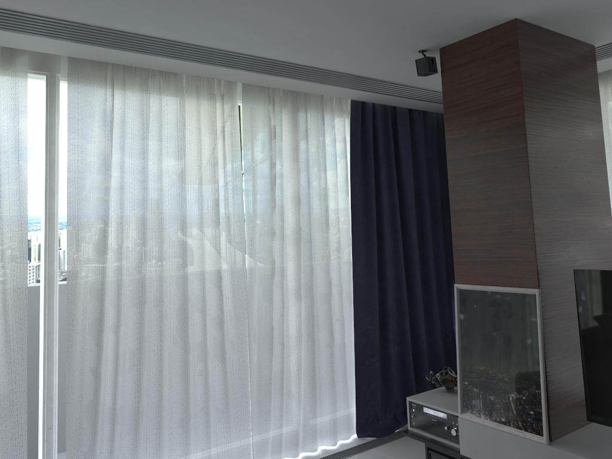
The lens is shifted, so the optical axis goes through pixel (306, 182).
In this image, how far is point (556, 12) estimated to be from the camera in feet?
8.57

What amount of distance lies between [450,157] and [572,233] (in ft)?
2.42

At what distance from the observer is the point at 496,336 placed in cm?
269

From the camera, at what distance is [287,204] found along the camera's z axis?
3.80 meters

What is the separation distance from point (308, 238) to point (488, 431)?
5.59 ft

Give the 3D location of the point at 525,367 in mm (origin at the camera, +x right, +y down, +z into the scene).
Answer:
(1056, 894, 2544)

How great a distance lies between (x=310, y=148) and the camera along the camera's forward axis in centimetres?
399

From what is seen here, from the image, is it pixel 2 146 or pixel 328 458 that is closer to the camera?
pixel 2 146

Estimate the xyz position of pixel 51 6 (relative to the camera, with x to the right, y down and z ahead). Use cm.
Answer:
(-112, -78, 233)

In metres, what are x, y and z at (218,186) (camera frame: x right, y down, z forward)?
(-0.57, 0.02, 3.41)

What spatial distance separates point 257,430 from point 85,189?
1888 millimetres

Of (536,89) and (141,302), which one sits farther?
(141,302)

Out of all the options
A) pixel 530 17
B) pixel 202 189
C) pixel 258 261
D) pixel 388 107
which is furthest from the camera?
pixel 388 107

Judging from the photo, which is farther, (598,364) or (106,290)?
(106,290)

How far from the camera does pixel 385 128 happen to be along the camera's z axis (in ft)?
14.4

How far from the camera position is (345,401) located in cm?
387

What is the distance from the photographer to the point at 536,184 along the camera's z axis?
2.60 m

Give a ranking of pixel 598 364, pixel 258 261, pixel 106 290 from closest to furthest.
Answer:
pixel 598 364
pixel 106 290
pixel 258 261

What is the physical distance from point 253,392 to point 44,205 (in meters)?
1.74

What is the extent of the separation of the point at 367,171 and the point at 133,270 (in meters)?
1.96

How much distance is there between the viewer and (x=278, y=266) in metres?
3.68

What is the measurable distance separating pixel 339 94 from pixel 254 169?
2.97ft

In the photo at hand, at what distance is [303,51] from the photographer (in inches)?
119
